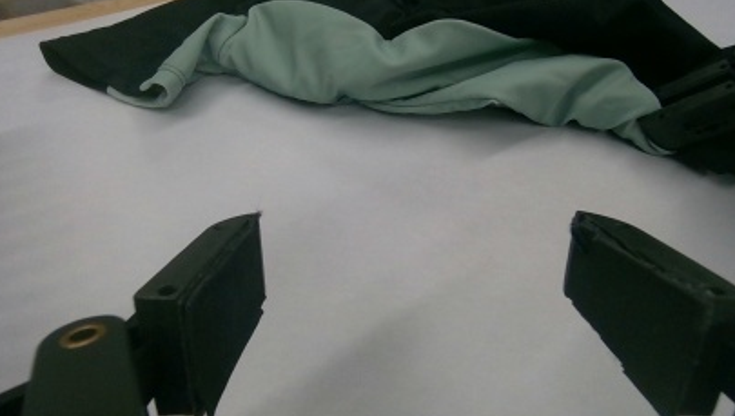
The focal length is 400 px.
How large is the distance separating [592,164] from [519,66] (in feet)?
0.217

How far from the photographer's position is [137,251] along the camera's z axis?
6.77 inches

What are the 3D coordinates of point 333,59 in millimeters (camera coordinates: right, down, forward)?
(-19, -83, 221)

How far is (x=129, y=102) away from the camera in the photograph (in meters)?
0.243

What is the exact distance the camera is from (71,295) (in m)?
0.158

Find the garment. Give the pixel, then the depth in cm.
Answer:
[396, 66], 21.4 cm

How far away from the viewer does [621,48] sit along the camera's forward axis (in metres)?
0.205

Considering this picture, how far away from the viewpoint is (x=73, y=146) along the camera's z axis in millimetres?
218

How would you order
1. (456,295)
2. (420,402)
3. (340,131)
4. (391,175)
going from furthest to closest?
1. (340,131)
2. (391,175)
3. (456,295)
4. (420,402)

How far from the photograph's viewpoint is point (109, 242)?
0.175 metres

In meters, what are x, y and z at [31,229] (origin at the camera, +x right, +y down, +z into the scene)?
(-0.153, 0.010, 0.180)

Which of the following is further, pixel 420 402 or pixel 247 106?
pixel 247 106

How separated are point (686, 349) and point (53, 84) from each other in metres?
0.339

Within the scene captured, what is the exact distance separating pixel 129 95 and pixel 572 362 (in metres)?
0.274

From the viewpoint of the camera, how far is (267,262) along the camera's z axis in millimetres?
168

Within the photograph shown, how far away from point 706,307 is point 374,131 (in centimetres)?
18.2

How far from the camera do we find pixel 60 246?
174mm

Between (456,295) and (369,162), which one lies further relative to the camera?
(369,162)
